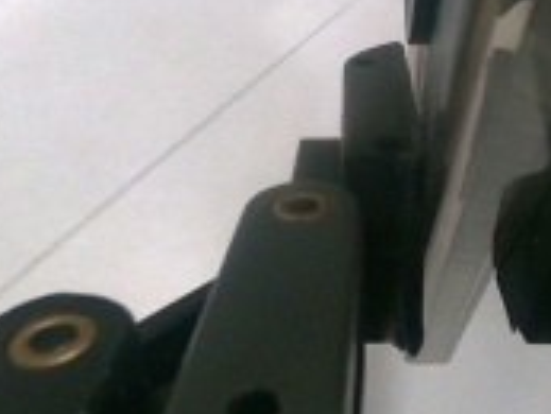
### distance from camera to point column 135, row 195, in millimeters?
The depth is 201 mm.

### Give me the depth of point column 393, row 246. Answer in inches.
It's roughly 3.6 in from the lens.

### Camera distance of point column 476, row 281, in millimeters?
97 mm, roughly.

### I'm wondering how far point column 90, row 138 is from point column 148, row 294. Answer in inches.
Around 1.9 in.

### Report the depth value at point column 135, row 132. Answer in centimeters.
About 20.9 cm from the camera.

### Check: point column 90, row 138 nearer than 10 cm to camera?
No.

